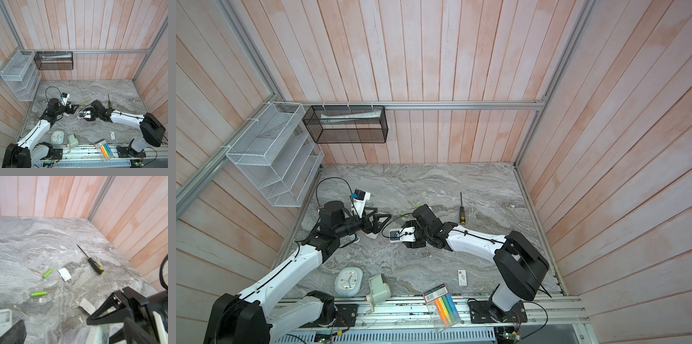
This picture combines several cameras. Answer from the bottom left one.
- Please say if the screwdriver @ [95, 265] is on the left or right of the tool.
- I'm going with right.
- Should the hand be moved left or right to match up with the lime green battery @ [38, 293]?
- Easy: left.
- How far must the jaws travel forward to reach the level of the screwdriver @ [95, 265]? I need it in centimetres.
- 34.6 cm in the pointing direction.
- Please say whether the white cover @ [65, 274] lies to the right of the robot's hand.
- No
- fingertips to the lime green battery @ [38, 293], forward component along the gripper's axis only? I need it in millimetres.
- 161 mm from the fingertips.
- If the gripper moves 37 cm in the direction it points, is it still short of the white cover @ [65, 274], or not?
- No
